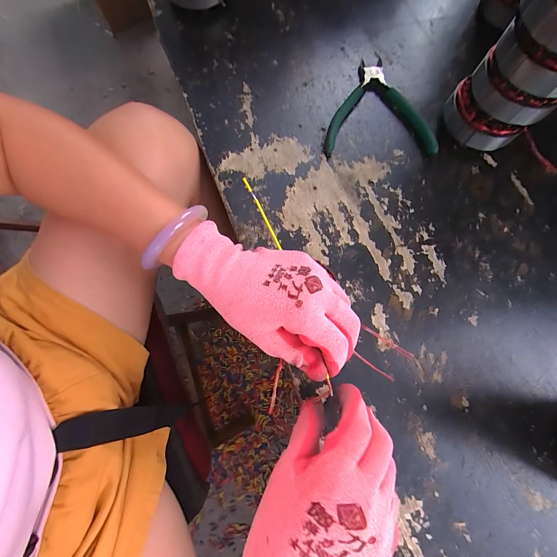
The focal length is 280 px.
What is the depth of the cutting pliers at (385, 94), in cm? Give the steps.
Opposite edges: (323, 146), (438, 146)
Actual size parallel to the image plane ≈ 14.4 cm
Apparent size = 438 - 323 = 115 px
Distance from the camera = focal length × actual size / apparent size = 280 × 14.4 / 115 = 35.1 cm
